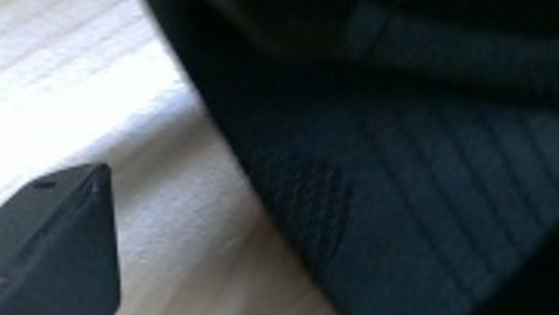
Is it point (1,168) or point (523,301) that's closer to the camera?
point (523,301)
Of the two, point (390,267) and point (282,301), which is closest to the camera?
point (390,267)
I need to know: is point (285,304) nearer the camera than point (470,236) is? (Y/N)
N
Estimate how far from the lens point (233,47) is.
10.5 centimetres
